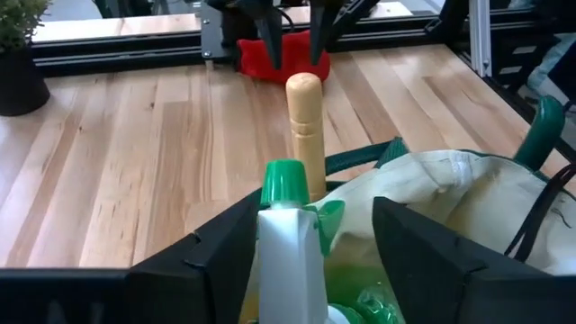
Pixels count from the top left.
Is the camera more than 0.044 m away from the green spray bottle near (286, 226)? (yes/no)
yes
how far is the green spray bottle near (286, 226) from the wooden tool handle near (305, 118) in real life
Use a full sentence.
The wooden tool handle near (305, 118) and the green spray bottle near (286, 226) are 6.7 cm apart.
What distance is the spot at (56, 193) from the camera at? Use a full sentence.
From the lens, the spot at (56, 193) is about 30.2 cm away.
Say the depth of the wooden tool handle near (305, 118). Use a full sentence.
The wooden tool handle near (305, 118) appears at a camera distance of 14.2 cm.
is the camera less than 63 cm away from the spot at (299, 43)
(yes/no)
yes
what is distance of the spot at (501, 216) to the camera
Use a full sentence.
The spot at (501, 216) lies at roughly 15.1 cm from the camera.
